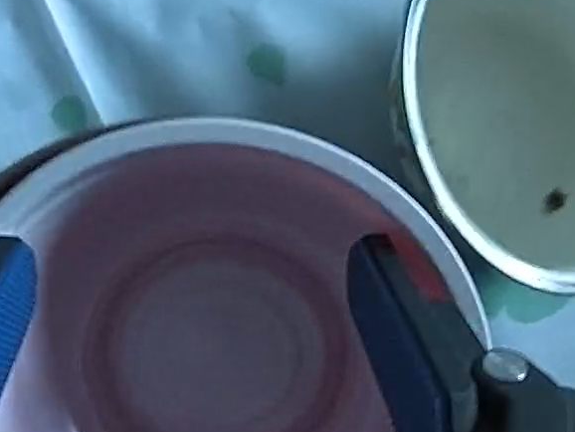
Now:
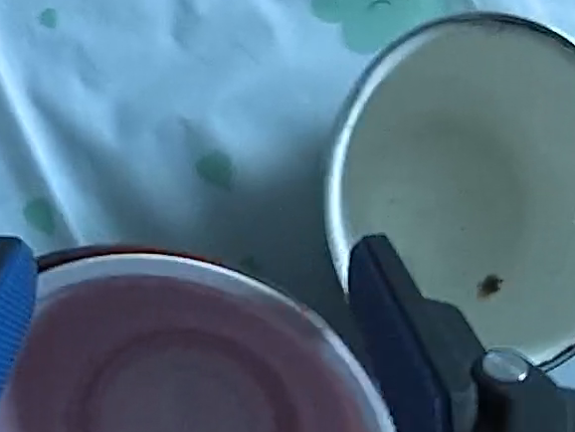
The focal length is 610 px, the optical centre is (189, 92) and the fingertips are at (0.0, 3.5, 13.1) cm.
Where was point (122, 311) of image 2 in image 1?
[154, 218]
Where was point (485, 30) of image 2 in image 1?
out of view
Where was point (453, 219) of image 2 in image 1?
[518, 127]
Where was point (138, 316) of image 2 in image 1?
[172, 224]
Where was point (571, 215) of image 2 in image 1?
out of view
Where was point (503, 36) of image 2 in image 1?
out of view
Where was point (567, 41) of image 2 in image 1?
out of view
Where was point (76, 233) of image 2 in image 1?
[109, 134]
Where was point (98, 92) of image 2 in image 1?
out of view
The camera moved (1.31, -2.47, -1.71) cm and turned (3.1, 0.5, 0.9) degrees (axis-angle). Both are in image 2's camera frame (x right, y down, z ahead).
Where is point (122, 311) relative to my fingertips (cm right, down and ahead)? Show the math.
In image 1: (154, 218)
Lens distortion: too large to triangulate
Depth ≈ 14.4 cm
Right of the camera ≈ -1.6 cm
Down from the camera ≈ 5.4 cm
From the fingertips = (right, down, depth) - fingertips = (-1.6, 5.4, 14.4) - (0.0, 3.5, 13.1) = (-1.6, 1.9, 1.3) cm
If I closed now, would that point be between the fingertips? no
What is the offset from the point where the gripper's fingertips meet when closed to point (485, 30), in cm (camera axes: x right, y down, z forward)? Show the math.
In image 1: out of view, so can't triangulate
Depth ≈ 16.4 cm
Right of the camera ≈ 8.8 cm
Down from the camera ≈ -1.8 cm
From the fingertips = (right, down, depth) - fingertips = (8.8, -1.8, 16.4) - (0.0, 3.5, 13.1) = (8.8, -5.3, 3.3) cm
If I closed now, would that point be between the fingertips? no
